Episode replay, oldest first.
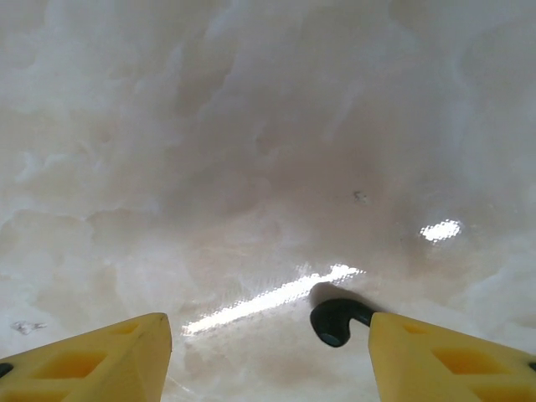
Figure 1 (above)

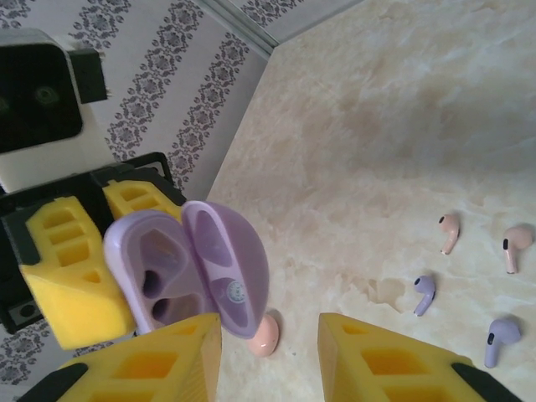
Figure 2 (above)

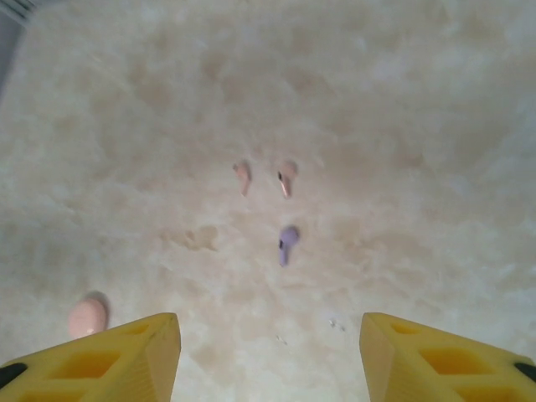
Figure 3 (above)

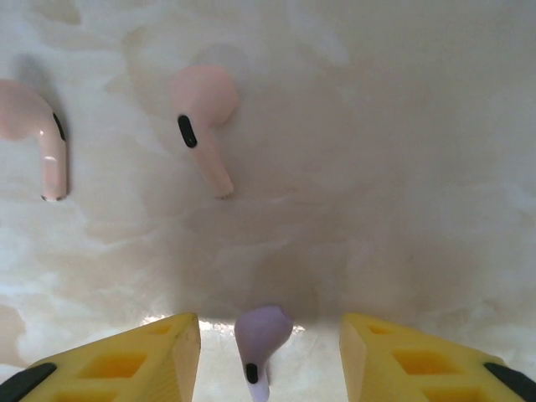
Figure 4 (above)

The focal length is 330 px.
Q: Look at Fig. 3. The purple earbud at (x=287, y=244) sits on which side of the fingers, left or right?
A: Right.
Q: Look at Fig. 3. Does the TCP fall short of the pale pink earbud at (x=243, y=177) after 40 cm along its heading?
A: No.
